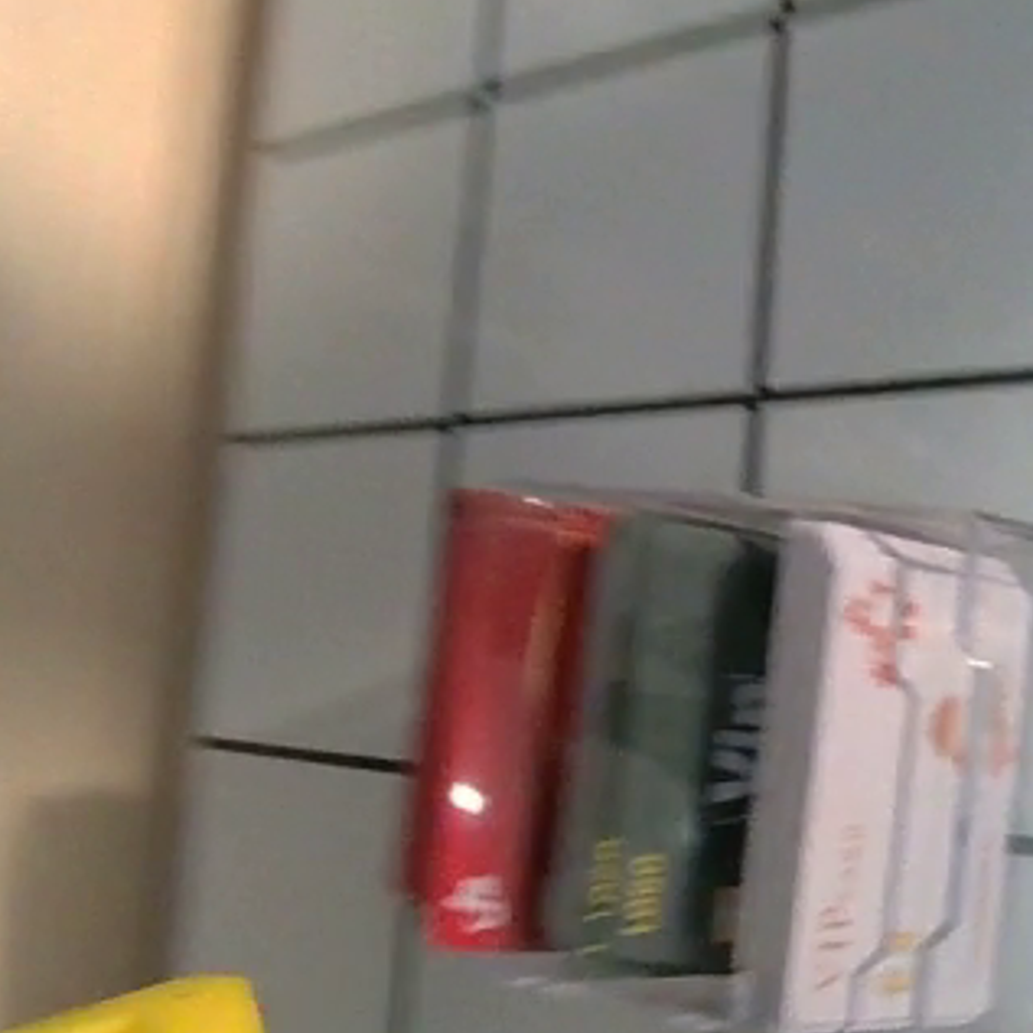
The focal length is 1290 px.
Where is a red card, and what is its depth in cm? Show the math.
Pixel: (496, 721)
Edges: (457, 950), (534, 500)
Size in pixels = sqrt((534 - 457)^2 + (950 - 500)^2) = 457 px
Real size ≈ 9.1 cm
Depth = focal length * real size / size in pixels = 1290 * 9.1 / 457 = 25.7 cm
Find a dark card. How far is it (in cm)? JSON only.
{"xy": [669, 757], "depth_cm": 25.0}
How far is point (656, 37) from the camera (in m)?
0.35
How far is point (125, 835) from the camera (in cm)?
43.6
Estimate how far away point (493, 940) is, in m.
0.26
